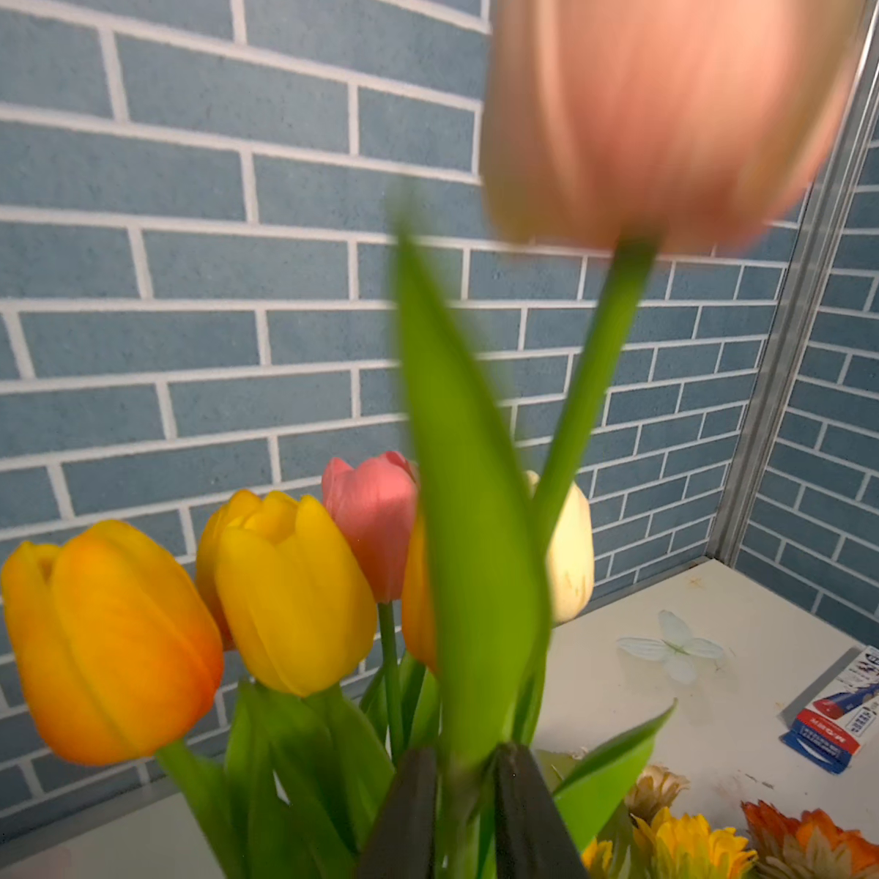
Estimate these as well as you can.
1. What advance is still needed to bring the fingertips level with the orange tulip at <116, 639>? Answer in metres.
0.007 m
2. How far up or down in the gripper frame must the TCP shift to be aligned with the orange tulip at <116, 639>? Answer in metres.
up by 0.019 m
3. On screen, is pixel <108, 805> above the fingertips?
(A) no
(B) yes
A
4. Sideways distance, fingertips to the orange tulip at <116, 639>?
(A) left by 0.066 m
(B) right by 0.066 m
A
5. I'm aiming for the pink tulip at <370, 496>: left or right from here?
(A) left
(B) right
A
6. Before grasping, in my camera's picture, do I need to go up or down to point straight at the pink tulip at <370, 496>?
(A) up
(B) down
A
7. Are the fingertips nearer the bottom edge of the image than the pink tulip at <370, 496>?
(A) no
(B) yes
B
